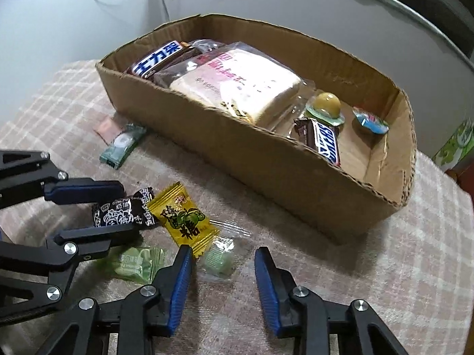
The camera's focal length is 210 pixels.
(1) Let me know the length of the yellow packet at pixel (x=189, y=227). Round it. Use a full sentence.
Solution: Measured along its longest side, the yellow packet at pixel (x=189, y=227) is about 2 inches.
(2) nearer the camera? the box at pixel (x=345, y=201) or the green packet at pixel (x=138, y=265)
Use a full sentence.
Solution: In this photo, of the box at pixel (x=345, y=201) and the green packet at pixel (x=138, y=265), the one closer to the camera is the box.
(3) Tell me how wide the yellow packet at pixel (x=189, y=227) is. Round it. Use a full sentence.
Solution: Measured across, the yellow packet at pixel (x=189, y=227) comes to 1 inch.
(4) What's the distance to the yellow packet at pixel (x=189, y=227) from the camera position? Round it. Use a full sentence.
Solution: Judging by eye, the yellow packet at pixel (x=189, y=227) is 5 inches from the camera.
